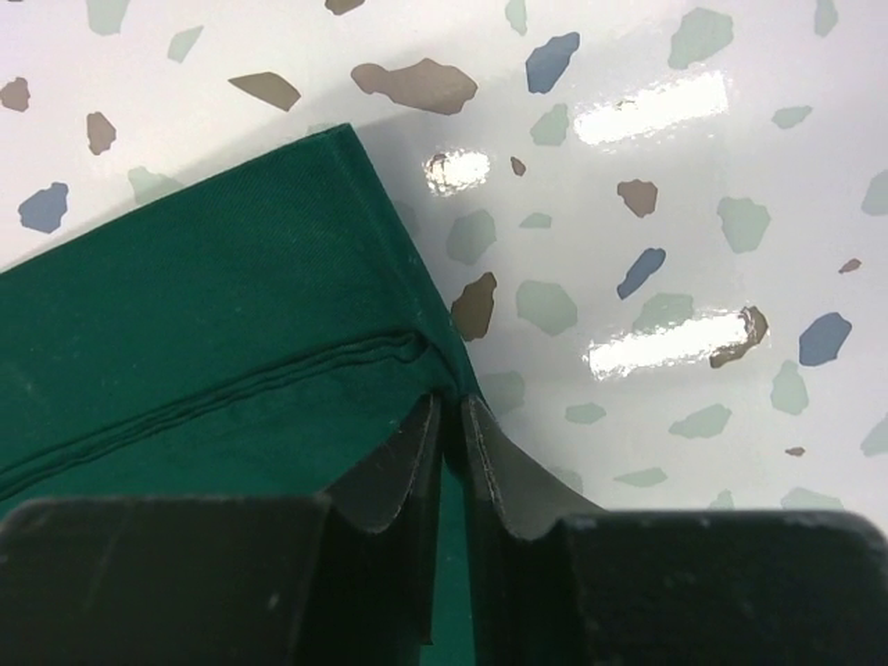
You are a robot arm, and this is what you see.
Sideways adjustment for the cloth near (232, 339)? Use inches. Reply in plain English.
The side offset from the fingertips to the cloth near (232, 339) works out to 2.6 in left.
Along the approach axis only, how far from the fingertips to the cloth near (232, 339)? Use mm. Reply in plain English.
The remaining forward travel before the fingers are even with the cloth near (232, 339) is 22 mm.
